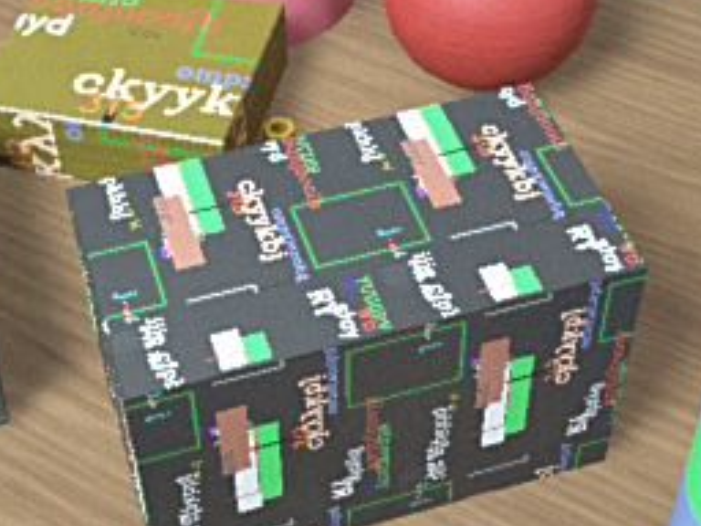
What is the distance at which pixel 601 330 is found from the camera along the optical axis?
345mm

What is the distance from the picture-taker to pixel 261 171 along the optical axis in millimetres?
354

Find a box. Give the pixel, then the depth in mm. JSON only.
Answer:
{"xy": [357, 324], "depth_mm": 320}

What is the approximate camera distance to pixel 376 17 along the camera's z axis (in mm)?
525

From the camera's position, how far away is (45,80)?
45.9cm
